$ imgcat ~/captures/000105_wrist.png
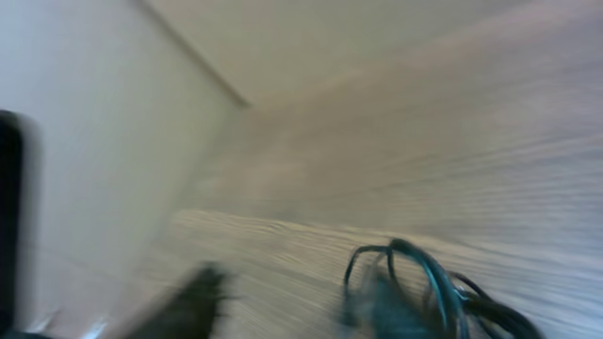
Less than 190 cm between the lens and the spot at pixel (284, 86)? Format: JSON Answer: {"result": true}
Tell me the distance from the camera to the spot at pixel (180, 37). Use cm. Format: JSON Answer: {"result_cm": 83.2}
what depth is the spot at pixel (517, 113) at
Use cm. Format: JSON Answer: {"result_cm": 32.7}
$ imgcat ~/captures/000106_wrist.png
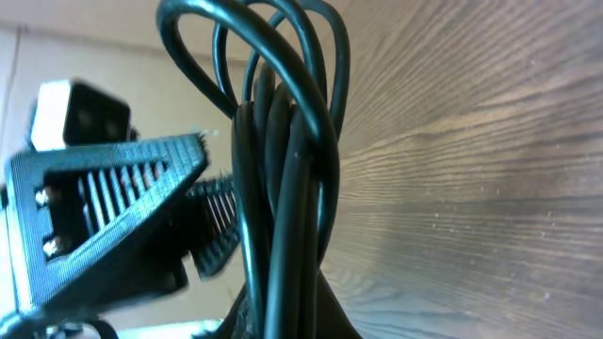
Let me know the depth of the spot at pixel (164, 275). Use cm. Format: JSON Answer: {"result_cm": 17.0}
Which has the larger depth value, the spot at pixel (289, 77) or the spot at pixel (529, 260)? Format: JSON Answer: {"result": "spot at pixel (529, 260)"}
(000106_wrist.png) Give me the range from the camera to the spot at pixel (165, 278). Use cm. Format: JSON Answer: {"result_cm": 16.9}
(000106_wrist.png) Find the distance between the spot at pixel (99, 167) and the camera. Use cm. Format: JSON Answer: {"result_cm": 12.0}
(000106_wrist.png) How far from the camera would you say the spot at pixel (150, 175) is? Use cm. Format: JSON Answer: {"result_cm": 12.0}
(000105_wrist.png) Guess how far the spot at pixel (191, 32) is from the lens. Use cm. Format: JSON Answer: {"result_cm": 79.6}
